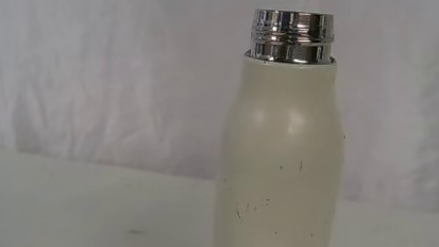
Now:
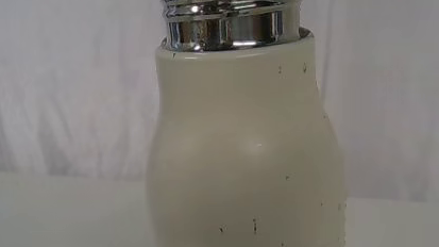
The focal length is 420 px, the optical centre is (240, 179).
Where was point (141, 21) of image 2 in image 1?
[132, 24]
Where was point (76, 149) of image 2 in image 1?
[50, 132]
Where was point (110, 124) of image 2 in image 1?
[88, 111]
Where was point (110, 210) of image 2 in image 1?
[87, 187]
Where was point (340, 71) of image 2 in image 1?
hidden
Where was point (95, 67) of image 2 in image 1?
[81, 58]
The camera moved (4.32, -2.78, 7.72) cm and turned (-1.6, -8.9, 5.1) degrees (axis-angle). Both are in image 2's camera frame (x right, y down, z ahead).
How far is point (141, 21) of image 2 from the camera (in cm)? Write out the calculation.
Same point in image 1: (132, 24)
Lens distortion: small
With the camera's turn undone = (132, 24) rotated by (1.6, 8.9, -5.1) degrees = (185, 23)
Parallax in x = 185 − 141 = 44 px
Pixels from centre = 185 − 240 = -55 px
Depth = (focal length × move right − pixels from centre × move ahead) / parallax = (420 × 4.32 − (-55) × 7.72) / 44 = (1814.4 − (-424.6)) / 44 = 2239 / 44 = 50.9 cm
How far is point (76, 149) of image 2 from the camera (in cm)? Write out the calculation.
Same point in image 1: (50, 132)
Lens distortion: small
With the camera's turn undone = (50, 132) rotated by (1.6, 8.9, -5.1) degrees = (120, 136)
Parallax in x = 120 − 76 = 44 px
Pixels from centre = 120 − 240 = -120 px
Depth = (focal length × move right − pixels from centre × move ahead) / parallax = (420 × 4.32 − (-120) × 7.72) / 44 = (1814.4 − (-926.4)) / 44 = 2740.8 / 44 = 62.3 cm
